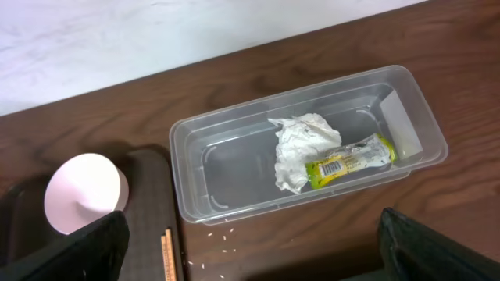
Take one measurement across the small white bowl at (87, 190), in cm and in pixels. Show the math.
Actual size ≈ 12.3 cm
Edges: (44, 207), (122, 173)
Apparent size = sqrt((122 - 44)^2 + (207 - 173)^2) = 85 px
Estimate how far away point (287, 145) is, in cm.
38.6
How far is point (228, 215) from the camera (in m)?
0.35
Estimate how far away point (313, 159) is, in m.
0.38
